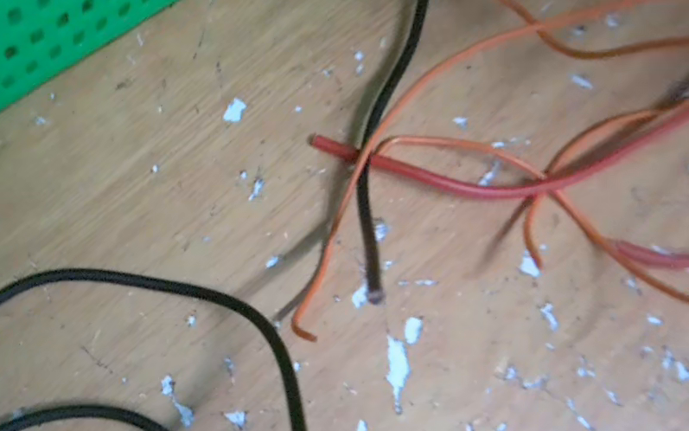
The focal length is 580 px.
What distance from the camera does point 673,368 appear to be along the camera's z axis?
177mm

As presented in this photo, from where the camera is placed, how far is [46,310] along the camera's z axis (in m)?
0.142

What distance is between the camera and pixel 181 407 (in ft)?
0.464

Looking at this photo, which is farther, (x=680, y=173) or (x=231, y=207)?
(x=680, y=173)

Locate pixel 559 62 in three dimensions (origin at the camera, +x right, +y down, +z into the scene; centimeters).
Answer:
(5.9, -4.0, 20.6)

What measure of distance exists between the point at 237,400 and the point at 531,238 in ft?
0.299

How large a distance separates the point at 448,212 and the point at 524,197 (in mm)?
22

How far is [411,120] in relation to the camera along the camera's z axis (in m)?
0.188

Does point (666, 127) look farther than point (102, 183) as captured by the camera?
Yes

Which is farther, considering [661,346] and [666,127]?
[666,127]

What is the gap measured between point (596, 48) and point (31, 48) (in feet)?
0.541

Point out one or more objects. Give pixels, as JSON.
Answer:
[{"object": "black cable", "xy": [102, 273]}]

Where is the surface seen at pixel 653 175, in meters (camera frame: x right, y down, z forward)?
(0.082, -0.008, 0.198)

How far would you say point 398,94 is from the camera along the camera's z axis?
0.624 feet

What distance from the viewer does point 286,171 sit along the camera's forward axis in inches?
6.81

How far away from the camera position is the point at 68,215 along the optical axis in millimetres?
153

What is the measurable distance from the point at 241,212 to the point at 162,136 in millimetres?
32

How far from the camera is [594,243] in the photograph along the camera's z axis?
0.186m
